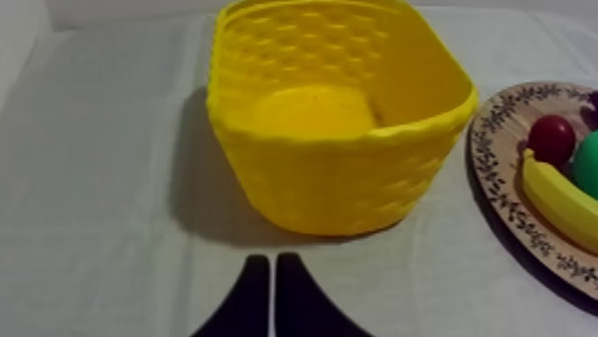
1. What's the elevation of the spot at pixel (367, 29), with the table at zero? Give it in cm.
Roughly 7.1 cm
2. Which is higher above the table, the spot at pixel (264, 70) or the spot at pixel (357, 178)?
The spot at pixel (357, 178)
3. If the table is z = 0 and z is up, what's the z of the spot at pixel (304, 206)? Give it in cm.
Roughly 4.3 cm
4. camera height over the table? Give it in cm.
Roughly 28.1 cm
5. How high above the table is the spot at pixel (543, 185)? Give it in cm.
Roughly 3.0 cm
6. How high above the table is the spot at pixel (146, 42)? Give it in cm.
Roughly 0.0 cm
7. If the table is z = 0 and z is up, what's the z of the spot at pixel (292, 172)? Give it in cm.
Roughly 7.8 cm
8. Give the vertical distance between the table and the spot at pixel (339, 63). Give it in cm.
Roughly 2.8 cm
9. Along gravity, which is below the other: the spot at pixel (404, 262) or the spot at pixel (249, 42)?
The spot at pixel (404, 262)
